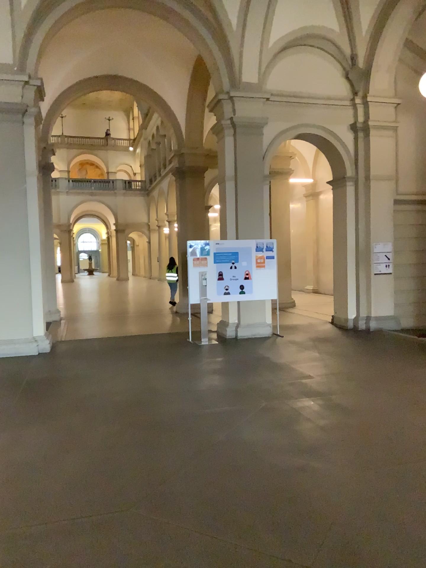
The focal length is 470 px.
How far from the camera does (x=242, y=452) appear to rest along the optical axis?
3.77m

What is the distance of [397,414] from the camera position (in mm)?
4496

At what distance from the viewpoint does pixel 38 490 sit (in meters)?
3.22

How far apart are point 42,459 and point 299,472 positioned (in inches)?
78.5

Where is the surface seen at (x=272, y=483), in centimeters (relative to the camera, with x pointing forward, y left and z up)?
(324, -42, -141)

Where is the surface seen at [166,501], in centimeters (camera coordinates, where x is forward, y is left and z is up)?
(303, 29, -144)

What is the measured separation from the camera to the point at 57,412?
4801 mm

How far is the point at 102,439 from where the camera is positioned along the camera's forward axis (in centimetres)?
410

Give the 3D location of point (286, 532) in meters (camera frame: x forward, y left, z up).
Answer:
(2.66, -0.42, -1.44)

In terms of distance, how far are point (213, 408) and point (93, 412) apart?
1223mm

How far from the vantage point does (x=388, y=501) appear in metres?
2.97

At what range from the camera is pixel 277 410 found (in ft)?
15.6

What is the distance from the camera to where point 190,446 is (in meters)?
3.93

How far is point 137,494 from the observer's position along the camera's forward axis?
3119mm
